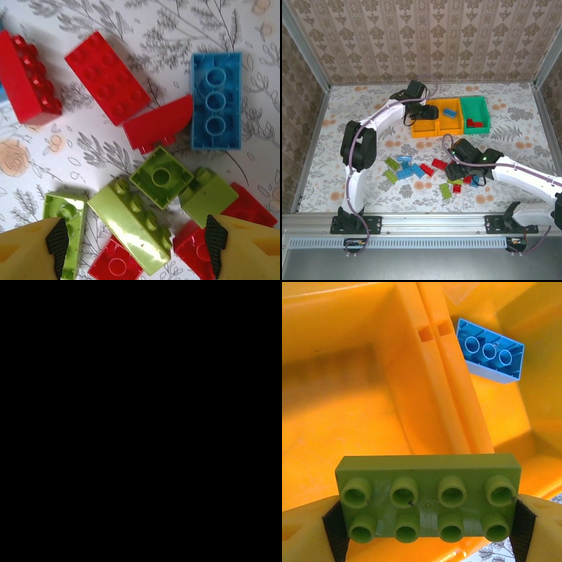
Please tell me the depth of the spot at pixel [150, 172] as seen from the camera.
15.8 cm.
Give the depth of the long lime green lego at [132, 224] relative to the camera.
14.7 cm.
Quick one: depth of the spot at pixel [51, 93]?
17.6 cm.
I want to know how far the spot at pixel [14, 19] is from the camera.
18.4 cm.
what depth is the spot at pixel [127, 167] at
17.9 cm.
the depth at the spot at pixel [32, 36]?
18.3 cm.
